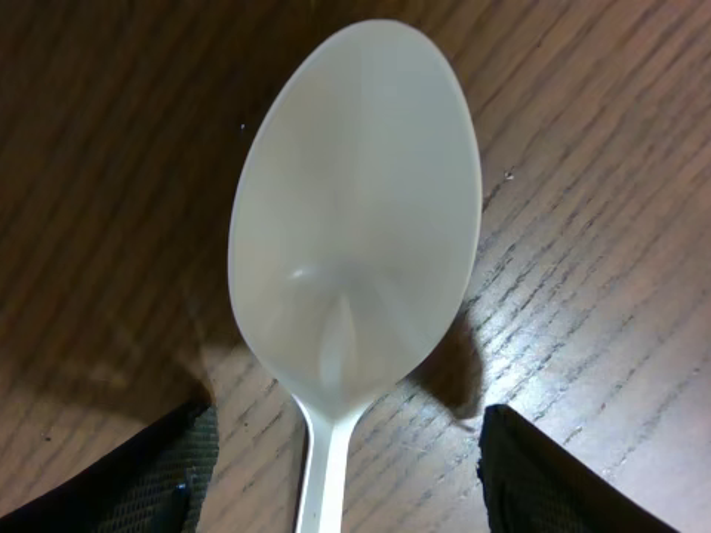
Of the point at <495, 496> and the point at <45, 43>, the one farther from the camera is the point at <495, 496>.
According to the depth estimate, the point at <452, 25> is 7 centimeters from the camera.
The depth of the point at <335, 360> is 9 centimeters.
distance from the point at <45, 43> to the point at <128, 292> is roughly 4 centimeters
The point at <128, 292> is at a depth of 8 centimeters.
